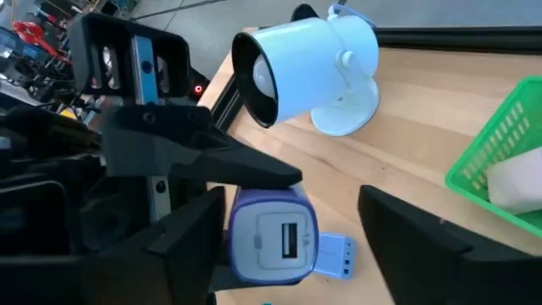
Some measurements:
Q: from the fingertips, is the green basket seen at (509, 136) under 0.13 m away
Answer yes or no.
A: no
